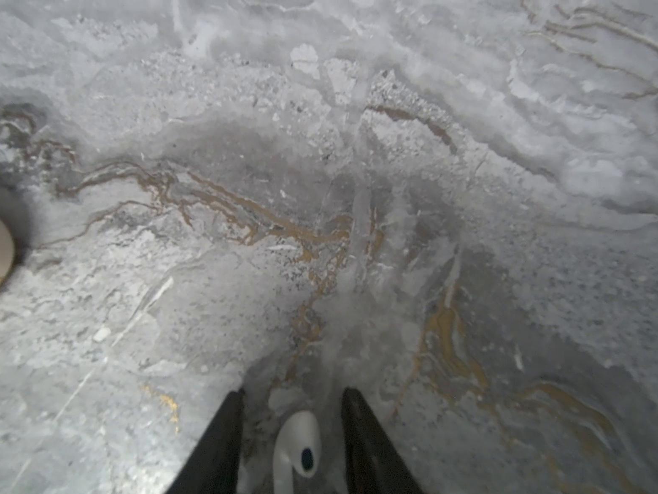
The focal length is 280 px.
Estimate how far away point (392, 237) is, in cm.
10.8
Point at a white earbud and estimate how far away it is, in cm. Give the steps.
Pixel: (298, 449)
Edge pixels: (273, 458), (319, 458)
Apparent size = 319 − 273 = 46 px
Physical size ≈ 1.6 cm
Distance = focal length × physical size ÷ apparent size = 280 × 1.6 ÷ 46 = 9.7 cm
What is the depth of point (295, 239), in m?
0.11
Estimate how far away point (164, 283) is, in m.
0.11
